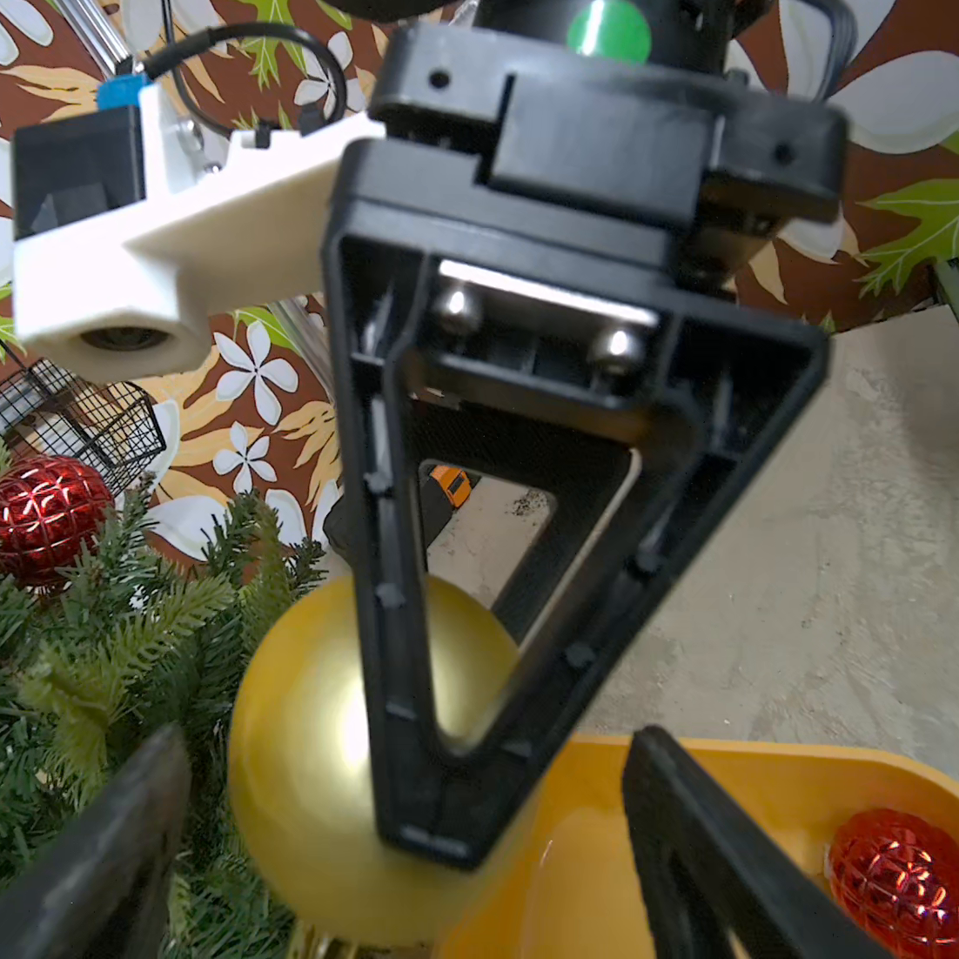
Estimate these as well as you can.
The up/down move of the end effector in its own frame that lines it up with the faceted red ornament at pixel column 909, row 884 is 16 cm down.
The up/down move of the end effector in its own frame that lines it up with the yellow tray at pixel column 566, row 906 is 29 cm down.
The axial distance from the jaws to the faceted red ornament at pixel column 909, row 884 is 7 cm.
For the fingers to line up with the faceted red ornament at pixel column 909, row 884, the hand should shift 20 cm right.
In the left-right direction, the yellow tray is displaced from the claw by 9 cm right.
